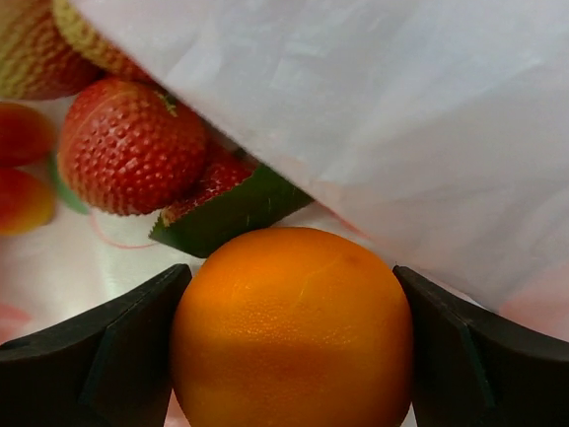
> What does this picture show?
A close-up of a round orange fruit-like object between dark gripper fingers, with strawberries, other fruit-like items and a thin white sheet around it.
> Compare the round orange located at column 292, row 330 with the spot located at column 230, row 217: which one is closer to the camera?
The round orange
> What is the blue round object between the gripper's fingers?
The round object between the fingers is orange, not blue, and looks like a fruit.
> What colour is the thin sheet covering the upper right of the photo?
white
